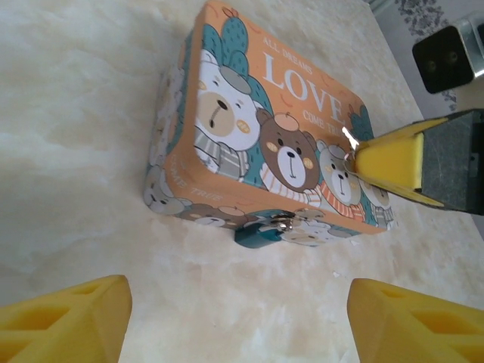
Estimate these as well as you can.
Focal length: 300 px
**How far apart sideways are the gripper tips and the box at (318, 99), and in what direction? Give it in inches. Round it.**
right 2 in

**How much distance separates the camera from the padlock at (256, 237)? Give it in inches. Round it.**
roughly 8 in

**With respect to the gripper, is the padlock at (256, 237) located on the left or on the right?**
right

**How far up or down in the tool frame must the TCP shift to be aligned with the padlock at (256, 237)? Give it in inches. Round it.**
down 2 in

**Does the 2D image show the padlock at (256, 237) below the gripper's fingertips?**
no

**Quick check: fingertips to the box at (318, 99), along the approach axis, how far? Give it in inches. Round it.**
roughly 6 in

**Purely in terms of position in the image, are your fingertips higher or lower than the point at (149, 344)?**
higher

